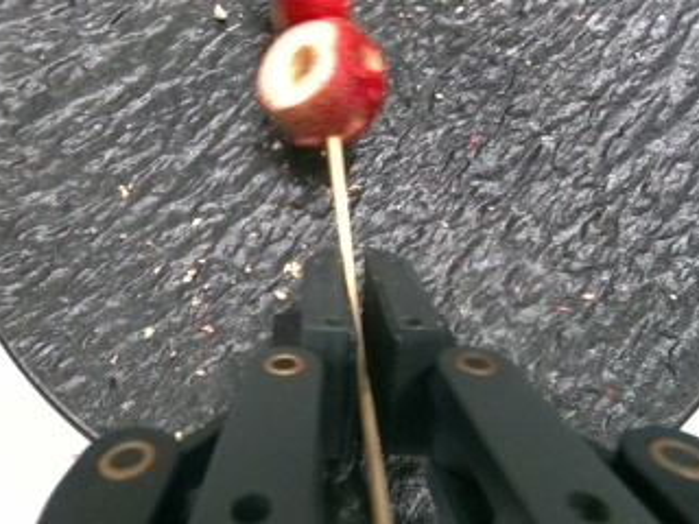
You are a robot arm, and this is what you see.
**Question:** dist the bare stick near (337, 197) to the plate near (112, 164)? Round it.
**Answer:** 6 centimeters

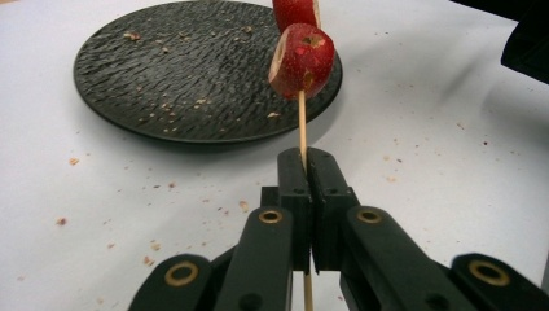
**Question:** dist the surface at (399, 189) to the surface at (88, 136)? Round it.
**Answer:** 21 centimeters

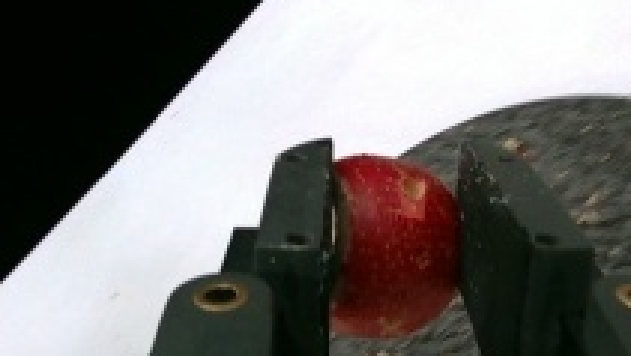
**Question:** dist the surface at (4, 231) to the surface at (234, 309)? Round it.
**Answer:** 86 centimeters

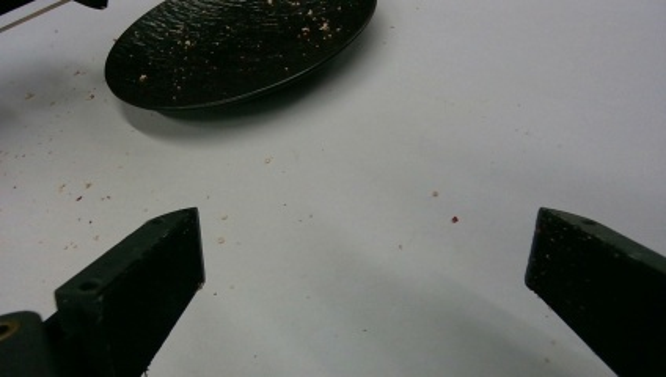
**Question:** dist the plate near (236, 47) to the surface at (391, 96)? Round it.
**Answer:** 13 centimeters

